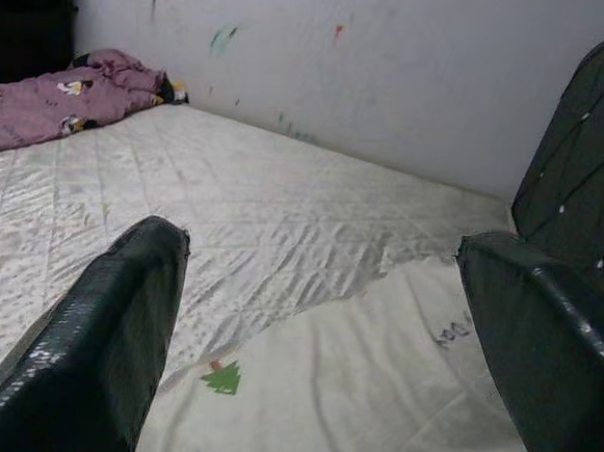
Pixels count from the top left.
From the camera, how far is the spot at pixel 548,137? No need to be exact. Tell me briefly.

It's roughly 48 inches from the lens.

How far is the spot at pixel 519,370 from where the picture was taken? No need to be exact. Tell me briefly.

It's 3 inches away.

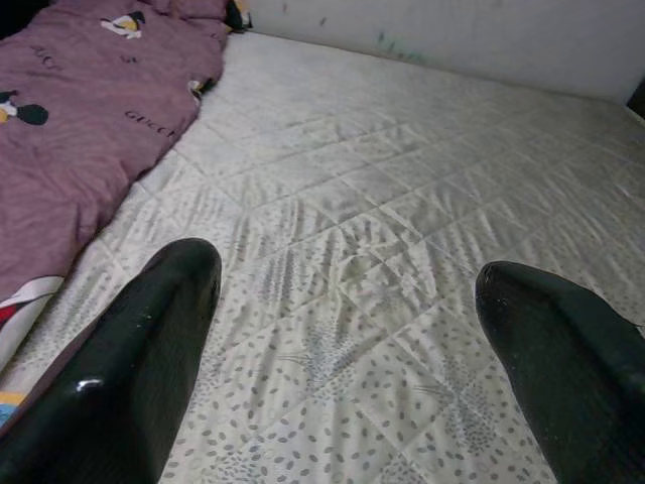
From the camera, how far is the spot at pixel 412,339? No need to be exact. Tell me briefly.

It's roughly 19 inches from the lens.

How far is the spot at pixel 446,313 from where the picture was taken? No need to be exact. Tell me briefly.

It's 21 inches away.

